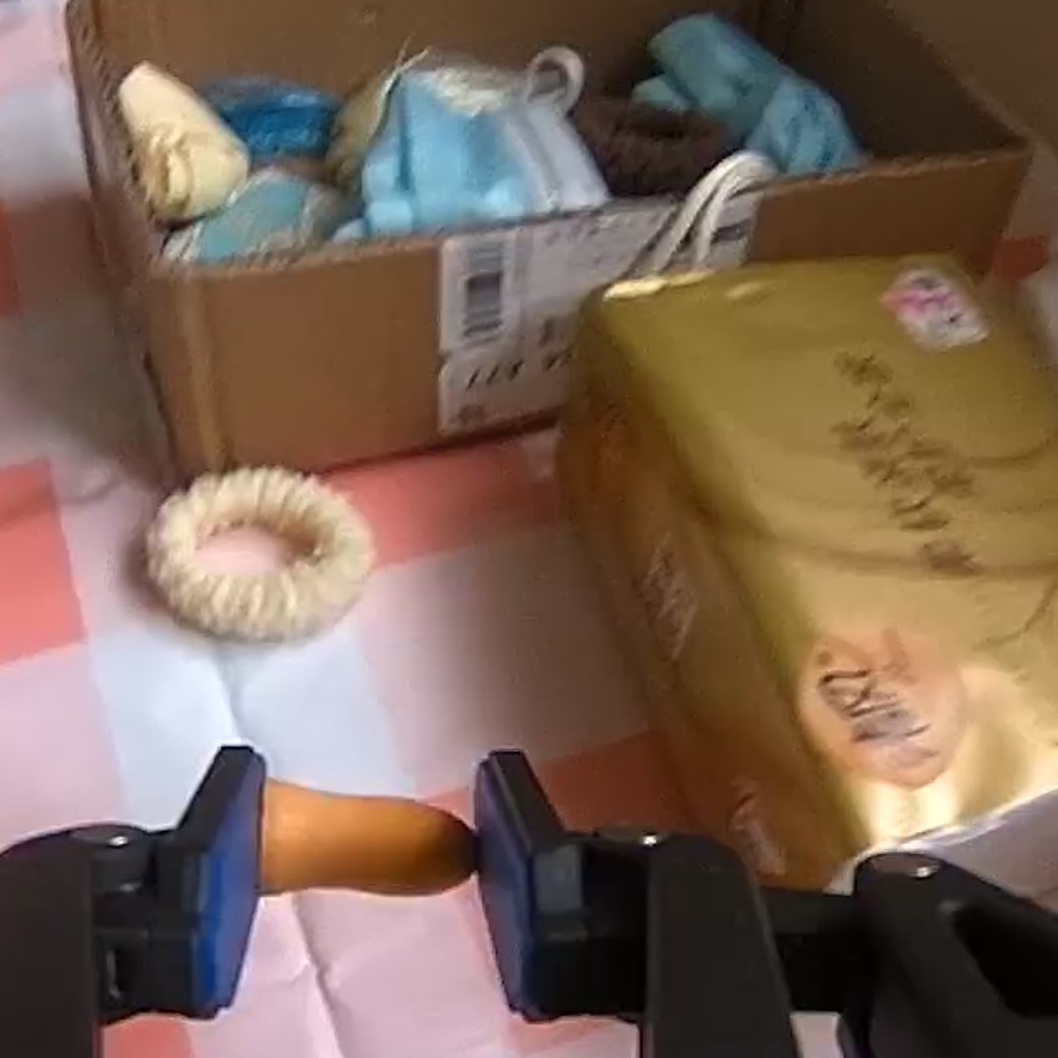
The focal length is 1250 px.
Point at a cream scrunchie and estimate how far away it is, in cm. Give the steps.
Location: (290, 600)
Edges: (144, 554), (374, 554)
Apparent size = 374 − 144 = 230 px
Real size ≈ 5.0 cm
Distance = focal length × real size ÷ apparent size = 1250 × 5.0 ÷ 230 = 27.2 cm
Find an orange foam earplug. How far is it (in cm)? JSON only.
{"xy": [318, 841], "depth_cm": 14.2}
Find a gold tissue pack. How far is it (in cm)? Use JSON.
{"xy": [894, 608], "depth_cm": 19.9}
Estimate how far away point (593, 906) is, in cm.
10.8
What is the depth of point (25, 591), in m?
0.277
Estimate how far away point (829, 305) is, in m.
0.249
